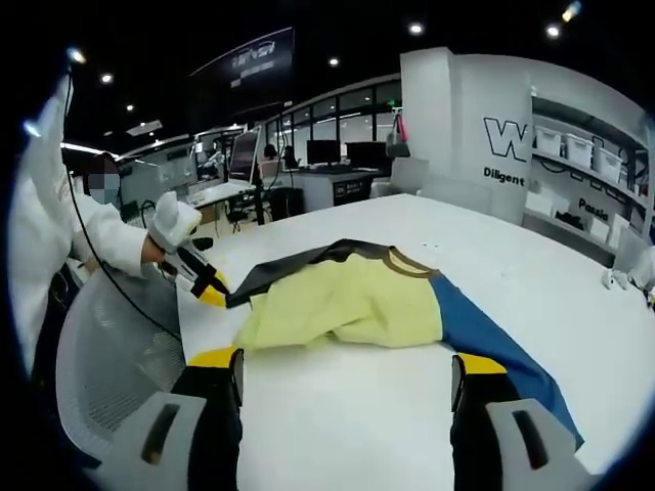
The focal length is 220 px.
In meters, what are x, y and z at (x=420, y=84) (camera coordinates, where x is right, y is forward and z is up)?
(1.004, 1.931, 2.133)

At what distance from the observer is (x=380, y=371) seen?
0.233 meters

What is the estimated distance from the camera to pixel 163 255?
24.3cm

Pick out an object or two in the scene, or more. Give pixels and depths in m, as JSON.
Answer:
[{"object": "garment", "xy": [352, 301], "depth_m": 0.318}, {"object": "blue sleeve", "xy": [500, 353], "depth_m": 0.219}]

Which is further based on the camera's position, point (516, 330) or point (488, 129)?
point (488, 129)

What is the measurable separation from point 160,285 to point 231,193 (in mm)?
480

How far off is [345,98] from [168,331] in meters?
4.845

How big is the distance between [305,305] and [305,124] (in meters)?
5.646

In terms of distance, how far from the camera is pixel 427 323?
288 mm

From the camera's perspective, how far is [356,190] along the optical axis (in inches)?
98.14

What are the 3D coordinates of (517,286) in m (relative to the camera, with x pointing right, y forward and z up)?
(0.397, 0.358, -0.072)

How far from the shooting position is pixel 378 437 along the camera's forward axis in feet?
0.508

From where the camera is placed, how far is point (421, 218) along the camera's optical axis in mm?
780

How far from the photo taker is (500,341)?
239mm

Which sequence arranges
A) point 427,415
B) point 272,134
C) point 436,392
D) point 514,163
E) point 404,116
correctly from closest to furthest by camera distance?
point 427,415, point 436,392, point 514,163, point 404,116, point 272,134

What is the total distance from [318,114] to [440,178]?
4493mm

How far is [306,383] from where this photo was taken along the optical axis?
0.220 metres

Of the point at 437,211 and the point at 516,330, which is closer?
the point at 516,330
